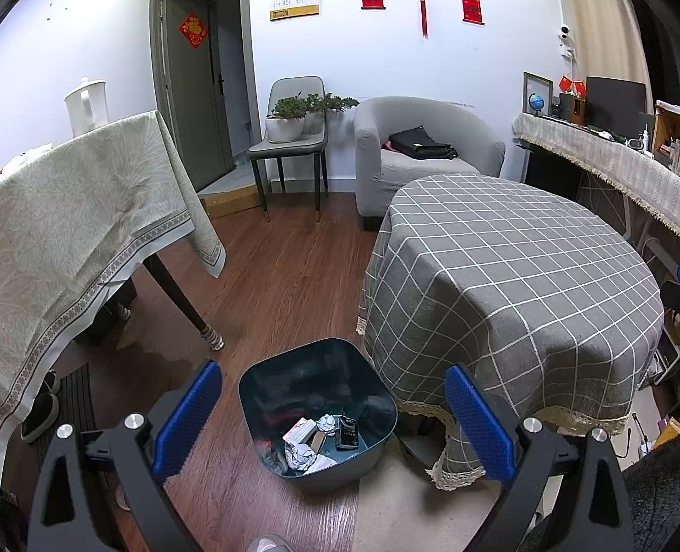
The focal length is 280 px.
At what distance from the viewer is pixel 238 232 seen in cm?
149.3

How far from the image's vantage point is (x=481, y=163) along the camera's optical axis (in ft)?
3.718

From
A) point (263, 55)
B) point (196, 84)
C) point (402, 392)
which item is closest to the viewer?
point (402, 392)

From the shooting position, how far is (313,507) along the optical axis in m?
0.461

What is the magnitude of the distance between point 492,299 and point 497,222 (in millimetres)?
185

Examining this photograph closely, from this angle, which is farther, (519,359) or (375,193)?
(375,193)

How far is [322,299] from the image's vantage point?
1023 millimetres

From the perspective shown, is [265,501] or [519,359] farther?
[265,501]

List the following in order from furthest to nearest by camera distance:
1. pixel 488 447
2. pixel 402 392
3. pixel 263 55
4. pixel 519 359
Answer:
pixel 263 55 → pixel 402 392 → pixel 519 359 → pixel 488 447

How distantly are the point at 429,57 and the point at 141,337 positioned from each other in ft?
6.904

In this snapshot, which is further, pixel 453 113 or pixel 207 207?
pixel 207 207

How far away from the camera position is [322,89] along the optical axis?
1445mm

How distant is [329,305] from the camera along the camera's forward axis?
0.996 meters

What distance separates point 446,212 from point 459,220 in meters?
0.029

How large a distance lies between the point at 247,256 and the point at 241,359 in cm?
61.1

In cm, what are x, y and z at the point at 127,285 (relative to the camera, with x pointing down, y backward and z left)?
(3.5, -99.8, 95.0)

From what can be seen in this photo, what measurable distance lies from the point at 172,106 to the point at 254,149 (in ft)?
3.970

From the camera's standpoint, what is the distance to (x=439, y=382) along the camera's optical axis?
355 millimetres

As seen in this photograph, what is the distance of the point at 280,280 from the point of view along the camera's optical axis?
44.02 inches

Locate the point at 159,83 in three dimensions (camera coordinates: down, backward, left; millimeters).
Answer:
(-1546, -1477, 1405)

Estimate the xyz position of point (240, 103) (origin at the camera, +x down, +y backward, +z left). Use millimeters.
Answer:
(-1954, -2595, 1098)

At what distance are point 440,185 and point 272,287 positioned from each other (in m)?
0.794

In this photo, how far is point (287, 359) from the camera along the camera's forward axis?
48.8 cm
